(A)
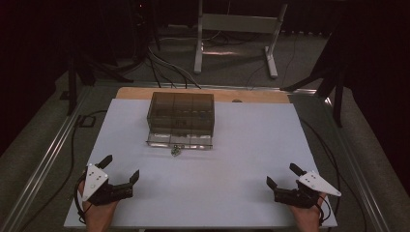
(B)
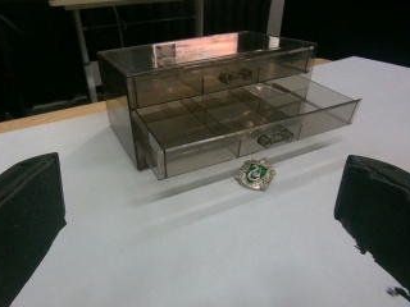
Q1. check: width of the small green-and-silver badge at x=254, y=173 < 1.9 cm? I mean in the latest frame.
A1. no

